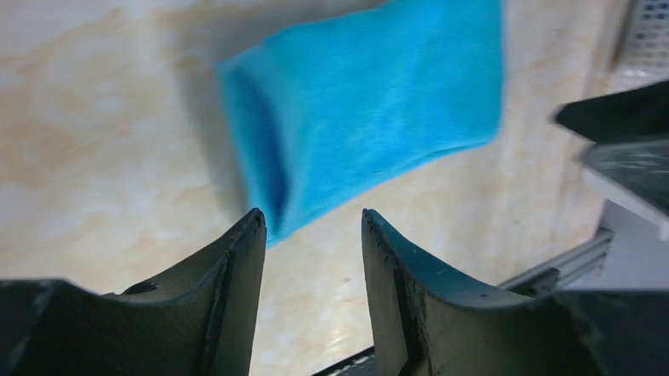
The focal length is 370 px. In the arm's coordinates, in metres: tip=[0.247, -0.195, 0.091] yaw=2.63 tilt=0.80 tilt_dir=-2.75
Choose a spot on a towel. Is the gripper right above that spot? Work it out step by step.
Towel: at (360, 96)
Spot straight below the gripper: (252, 180)
Gap right in the picture: about 0.068 m
Gap up in the picture: about 0.043 m
Picture right, in the arm's axes = (cos(yaw), sin(yaw)) = (cos(2.63), sin(2.63)) = (-0.872, 0.490)
Picture up, in the arm's axes = (-sin(yaw), cos(yaw)) = (-0.490, -0.872)
Move = gap right * picture right + gap up * picture up = 0.068 * (-0.872, 0.490) + 0.043 * (-0.490, -0.872) = (-0.080, -0.004) m
New position = tip + move = (0.247, -0.195) + (-0.080, -0.004) = (0.167, -0.199) m
Length of the move = sqrt((-0.080)^2 + (-0.004)^2) = 0.080 m
Lined up (within 0.02 m)? 0.080 >= 0.02, so no
